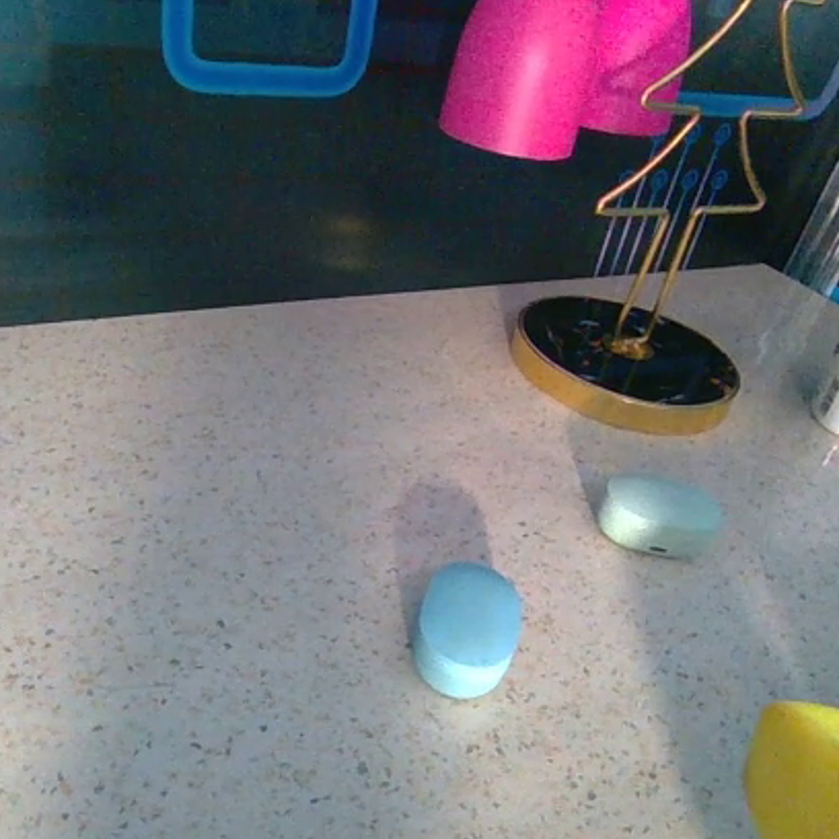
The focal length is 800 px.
the pale blue case at pixel (467, 630) physical width ... 4 centimetres
the whitish-grey case at pixel (659, 517) physical width ... 4 centimetres
less depth (the whitish-grey case at pixel (659, 517) vs the pale blue case at pixel (467, 630)) ... The pale blue case
the pale blue case at pixel (467, 630) longest visible dimension ... 6 centimetres
